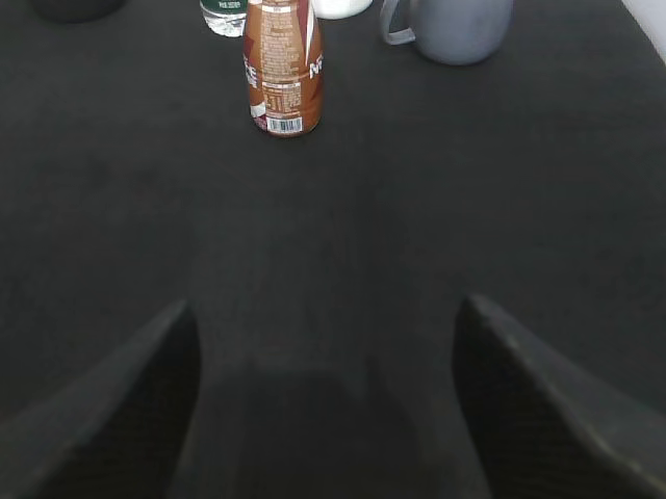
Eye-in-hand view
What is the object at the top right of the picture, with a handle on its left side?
A grey mug

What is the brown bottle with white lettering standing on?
A black surface

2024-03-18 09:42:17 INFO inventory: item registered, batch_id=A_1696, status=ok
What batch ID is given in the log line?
A_1696

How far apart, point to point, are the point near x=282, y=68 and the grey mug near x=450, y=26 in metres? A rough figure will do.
0.15 m

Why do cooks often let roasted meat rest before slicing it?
Resting helps the meat keep more of its juices when it is cut.

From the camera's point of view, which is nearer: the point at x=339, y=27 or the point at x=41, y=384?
the point at x=41, y=384

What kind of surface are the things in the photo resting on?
They are resting on a plain, dark surface that looks black.

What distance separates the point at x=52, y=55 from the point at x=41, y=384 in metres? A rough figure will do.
0.28 m

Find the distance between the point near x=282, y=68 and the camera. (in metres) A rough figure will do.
0.31 m

